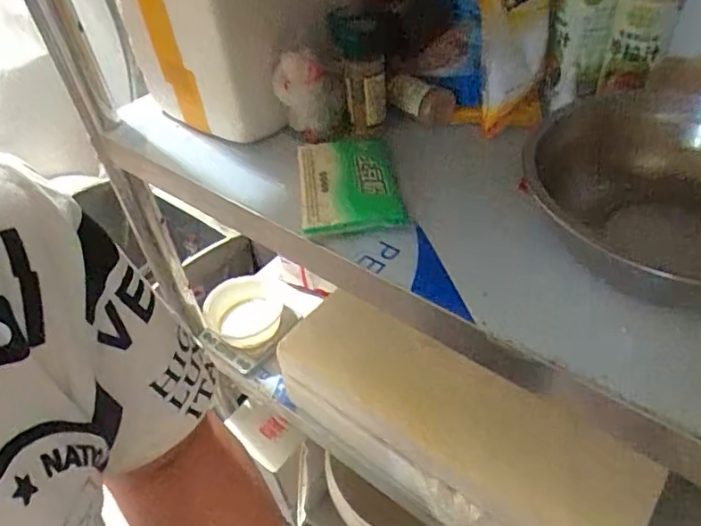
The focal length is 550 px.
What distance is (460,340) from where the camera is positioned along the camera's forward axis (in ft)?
1.235

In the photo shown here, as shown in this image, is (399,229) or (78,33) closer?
(399,229)

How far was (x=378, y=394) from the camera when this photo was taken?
0.616 meters

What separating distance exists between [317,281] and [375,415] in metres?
0.289

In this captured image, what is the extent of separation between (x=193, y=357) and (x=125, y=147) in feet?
0.987

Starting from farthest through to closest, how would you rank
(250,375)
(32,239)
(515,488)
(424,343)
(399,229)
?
(250,375), (424,343), (515,488), (399,229), (32,239)

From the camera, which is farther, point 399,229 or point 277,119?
point 277,119

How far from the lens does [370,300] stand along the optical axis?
1.379 feet

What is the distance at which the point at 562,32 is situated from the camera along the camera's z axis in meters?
0.498

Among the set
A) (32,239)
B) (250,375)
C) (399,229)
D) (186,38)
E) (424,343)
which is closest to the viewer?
(32,239)

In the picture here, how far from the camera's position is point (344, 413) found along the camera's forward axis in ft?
2.071

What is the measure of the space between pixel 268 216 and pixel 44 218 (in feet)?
0.791

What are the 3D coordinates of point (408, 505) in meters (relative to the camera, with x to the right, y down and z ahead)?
(0.069, 0.293, 0.659)

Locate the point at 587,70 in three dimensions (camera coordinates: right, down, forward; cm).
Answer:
(22.2, -18.1, 51.4)

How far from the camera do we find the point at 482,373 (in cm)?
56.7

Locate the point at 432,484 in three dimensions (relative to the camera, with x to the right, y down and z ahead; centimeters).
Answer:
(8.5, 23.0, 56.8)

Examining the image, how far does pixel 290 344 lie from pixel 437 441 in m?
0.204

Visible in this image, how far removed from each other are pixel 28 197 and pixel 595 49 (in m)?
0.502

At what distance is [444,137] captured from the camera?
563 millimetres

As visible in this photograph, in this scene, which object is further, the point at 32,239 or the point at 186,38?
the point at 186,38

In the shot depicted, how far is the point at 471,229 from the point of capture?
65.0 centimetres

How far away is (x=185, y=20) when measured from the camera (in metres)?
0.456

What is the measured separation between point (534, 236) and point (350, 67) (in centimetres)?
27.5
